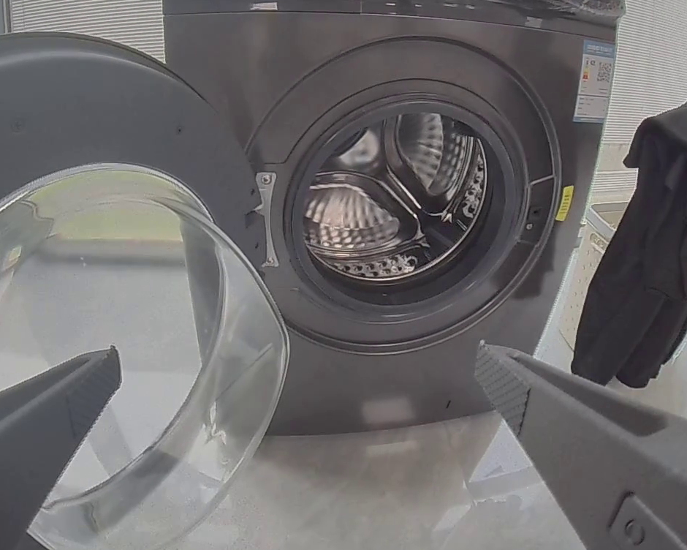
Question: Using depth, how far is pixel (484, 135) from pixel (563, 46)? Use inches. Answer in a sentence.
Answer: That's roughly 6.2 in.

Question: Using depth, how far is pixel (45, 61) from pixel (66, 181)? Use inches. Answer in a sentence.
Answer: That's roughly 2.9 in.

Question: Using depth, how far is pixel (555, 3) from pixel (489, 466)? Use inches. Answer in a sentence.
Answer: That's roughly 29.8 in.

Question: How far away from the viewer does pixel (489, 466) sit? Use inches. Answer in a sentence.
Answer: It's roughly 27.6 in from the lens.

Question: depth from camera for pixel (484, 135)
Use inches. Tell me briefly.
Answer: 17.4 in, roughly.

